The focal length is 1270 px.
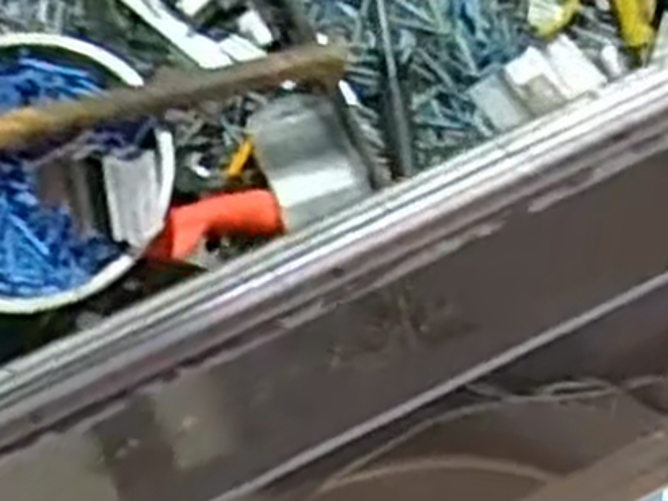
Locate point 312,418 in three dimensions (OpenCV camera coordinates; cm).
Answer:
(-2.3, 19.0, 143.2)

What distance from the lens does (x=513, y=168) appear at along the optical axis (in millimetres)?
793

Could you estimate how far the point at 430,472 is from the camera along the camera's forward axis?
4.599 feet

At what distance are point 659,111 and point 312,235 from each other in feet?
0.778

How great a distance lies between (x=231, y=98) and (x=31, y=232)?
0.185 metres

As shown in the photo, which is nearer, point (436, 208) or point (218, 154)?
point (436, 208)

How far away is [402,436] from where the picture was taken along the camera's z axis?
140.1 cm

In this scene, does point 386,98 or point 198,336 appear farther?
point 386,98

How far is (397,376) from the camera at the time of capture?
1.411 meters

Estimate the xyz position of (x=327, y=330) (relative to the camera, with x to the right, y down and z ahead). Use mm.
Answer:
(-7, 91, 1450)

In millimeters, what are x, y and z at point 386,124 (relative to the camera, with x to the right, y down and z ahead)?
(42, -100, 1014)

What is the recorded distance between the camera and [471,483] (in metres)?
1.405

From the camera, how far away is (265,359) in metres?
1.449

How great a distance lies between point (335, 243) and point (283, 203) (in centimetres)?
19.7

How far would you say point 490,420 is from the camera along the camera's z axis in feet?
4.589

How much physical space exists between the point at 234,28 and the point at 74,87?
0.459ft

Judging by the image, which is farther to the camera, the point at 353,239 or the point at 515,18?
the point at 515,18

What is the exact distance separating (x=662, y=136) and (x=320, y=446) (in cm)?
69.4

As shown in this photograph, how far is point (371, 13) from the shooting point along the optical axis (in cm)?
103.7

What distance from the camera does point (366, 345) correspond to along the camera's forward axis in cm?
143.2

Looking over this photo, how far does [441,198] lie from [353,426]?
2.163 ft
